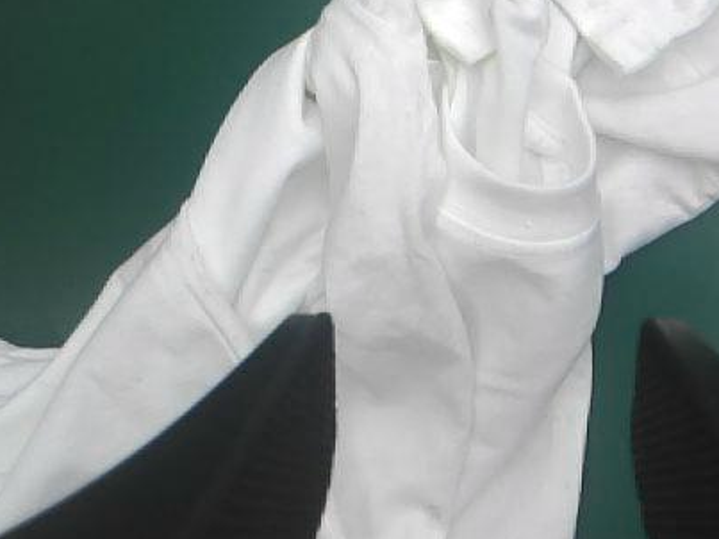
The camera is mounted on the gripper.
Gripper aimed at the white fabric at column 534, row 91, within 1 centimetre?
no

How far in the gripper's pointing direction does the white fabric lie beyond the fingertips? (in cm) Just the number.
18.2

